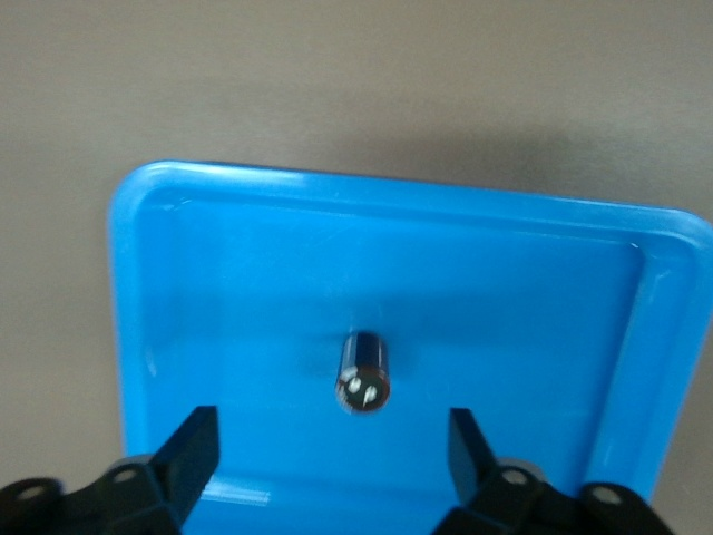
1. Is the blue tray seen at (548, 314) less than 8.5 cm away from the gripper tips or not?
No
2. Distance from the end of the fingers to the capacitor seen at (362, 379), please. Answer in cm. Digits only.
7.3
